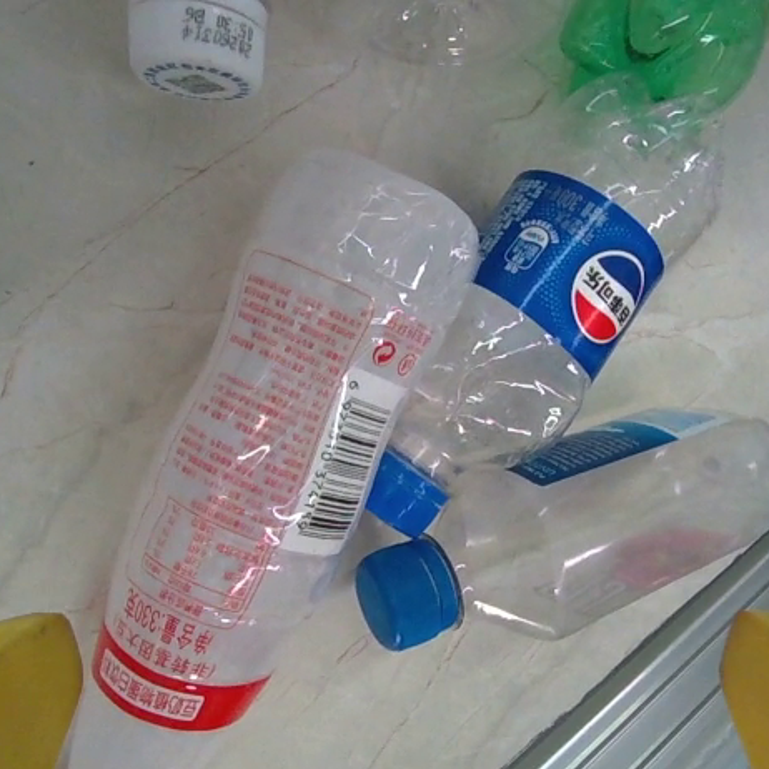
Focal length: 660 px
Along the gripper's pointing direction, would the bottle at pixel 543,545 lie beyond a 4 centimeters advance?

yep

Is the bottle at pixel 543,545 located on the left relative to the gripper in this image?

nope

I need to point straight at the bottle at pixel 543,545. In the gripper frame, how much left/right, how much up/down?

right 4.4 centimeters / down 5.2 centimeters

